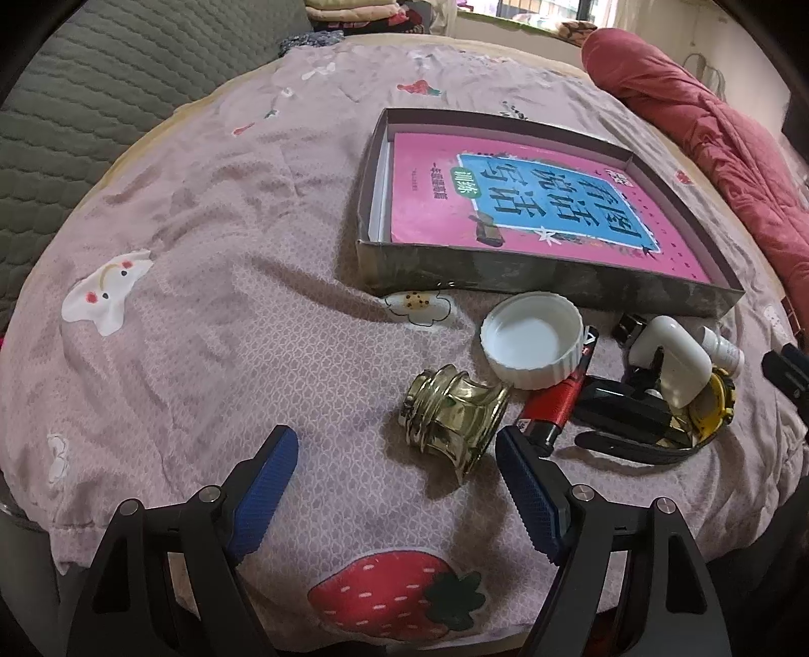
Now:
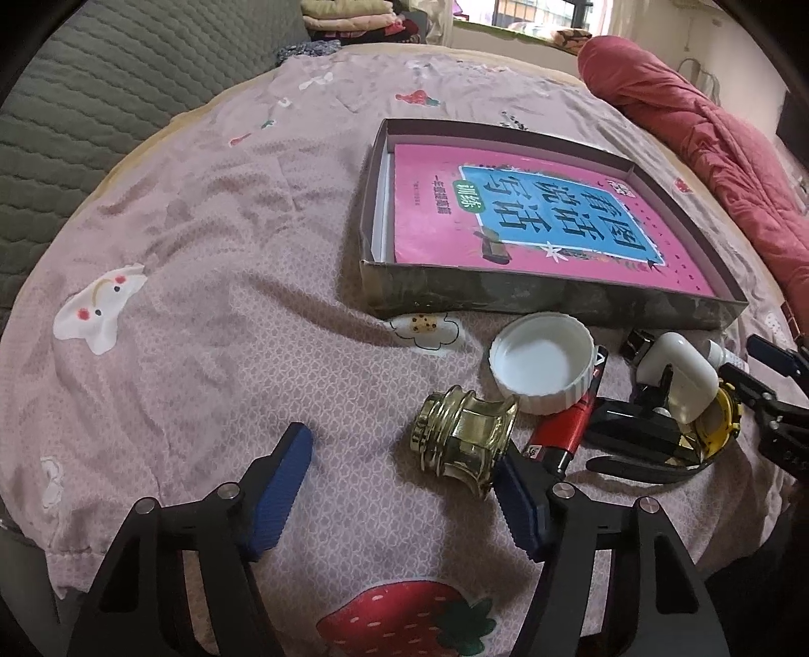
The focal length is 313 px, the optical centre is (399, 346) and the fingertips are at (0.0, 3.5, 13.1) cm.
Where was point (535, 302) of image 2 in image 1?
[526, 282]
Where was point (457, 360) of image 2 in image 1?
[449, 336]
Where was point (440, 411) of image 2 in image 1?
[430, 388]
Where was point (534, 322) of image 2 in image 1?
[524, 301]
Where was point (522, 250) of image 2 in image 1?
[515, 234]
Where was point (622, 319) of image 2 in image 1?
[614, 302]
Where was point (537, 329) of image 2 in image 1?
[528, 308]
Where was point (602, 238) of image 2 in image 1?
[597, 224]
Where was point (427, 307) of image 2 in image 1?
[420, 285]
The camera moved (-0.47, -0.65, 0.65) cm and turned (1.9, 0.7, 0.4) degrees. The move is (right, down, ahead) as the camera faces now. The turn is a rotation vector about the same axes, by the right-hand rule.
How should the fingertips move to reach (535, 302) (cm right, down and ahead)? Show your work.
Match in image 1: (526, 282)
Lens distortion: small
With the camera's turn undone = (526, 282) rotated by (-1.9, -0.7, -0.4) degrees = (520, 292)
Shift in x = 520 - 535 = -15 px
Pixels from centre = 520 - 399 = 121 px
Depth = (focal length · move right - pixels from centre · move ahead) / shift = (313 · (-0.47) - 121 · 0.65) / (-15) = (-147.11 - 78.65) / (-15) = -225.76 / (-15) = 15.1 cm
Right of the camera ≈ 7.1 cm
Down from the camera ≈ -2.3 cm
From the fingertips = (right, down, depth) - fingertips = (7.1, -2.3, 15.1) - (0.0, 3.5, 13.1) = (7.1, -5.8, 2.0) cm
Would closing now pinch that exact spot? no
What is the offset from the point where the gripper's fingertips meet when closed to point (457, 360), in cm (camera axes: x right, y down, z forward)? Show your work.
Match in image 1: (449, 336)
Lens distortion: small
With the camera's turn undone = (449, 336) rotated by (-1.9, -0.7, -0.4) degrees = (445, 346)
Shift in y = 346 - 360 = -14 px
Pixels from centre = 346 - 346 = 0 px
Depth = (focal length · move down - pixels from centre · move ahead) / shift = (313 · (-0.65) - 0 · 0.65) / (-14) = (-203.45 - 0) / (-14) = -203.45 / (-14) = 14.5 cm
Right of the camera = (x - centre x) · depth / focal length = (457 - 399) · 14.5 / 313 = 2.7 cm
Down from the camera = (y - centre y) · depth / focal length = (360 - 346) · 14.5 / 313 = 0.6 cm
From the fingertips = (right, down, depth) - fingertips = (2.7, 0.6, 14.5) - (0.0, 3.5, 13.1) = (2.7, -2.9, 1.4) cm
Would closing now pinch that exact spot? no
